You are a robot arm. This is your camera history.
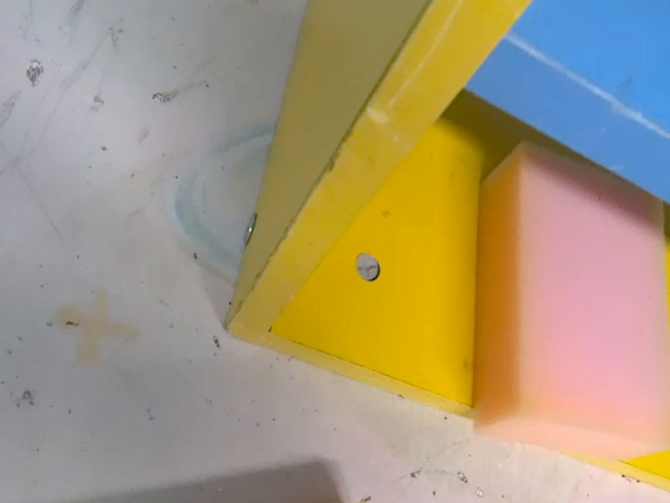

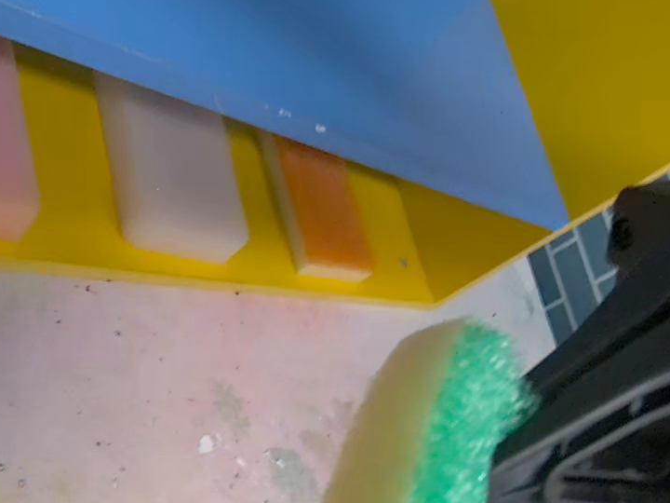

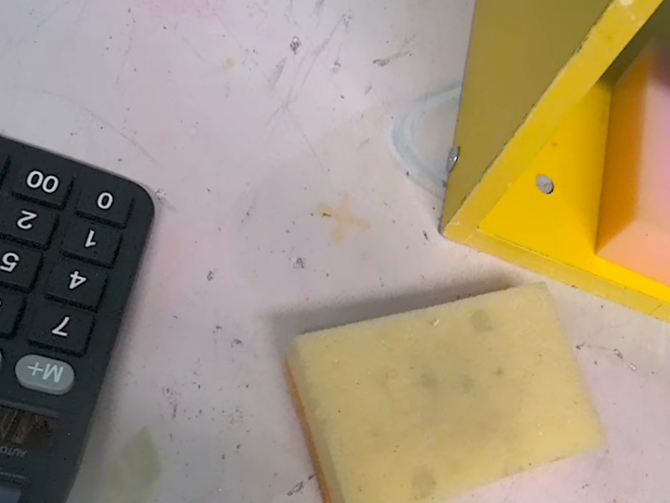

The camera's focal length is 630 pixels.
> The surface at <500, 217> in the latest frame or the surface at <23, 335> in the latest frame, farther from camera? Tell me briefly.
The surface at <500, 217> in the latest frame is further away.
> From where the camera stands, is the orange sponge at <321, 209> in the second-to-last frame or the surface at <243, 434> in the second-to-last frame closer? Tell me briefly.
the surface at <243, 434> in the second-to-last frame
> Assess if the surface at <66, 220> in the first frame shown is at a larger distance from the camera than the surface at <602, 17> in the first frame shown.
yes
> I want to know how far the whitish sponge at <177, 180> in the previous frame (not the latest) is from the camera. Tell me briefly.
Approximately 36.6 centimeters.
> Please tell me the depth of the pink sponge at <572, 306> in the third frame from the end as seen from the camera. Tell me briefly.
About 22.4 centimeters.
